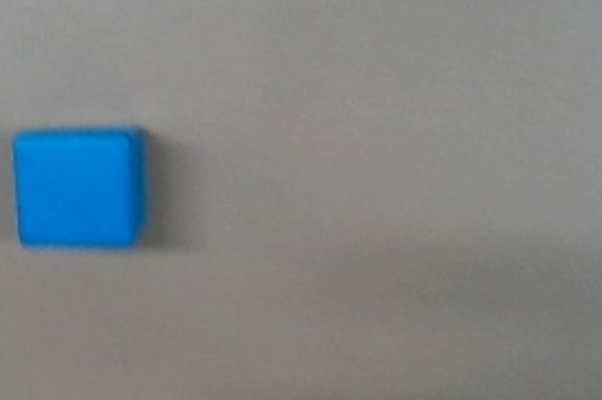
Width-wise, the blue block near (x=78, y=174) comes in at 0.056 metres.
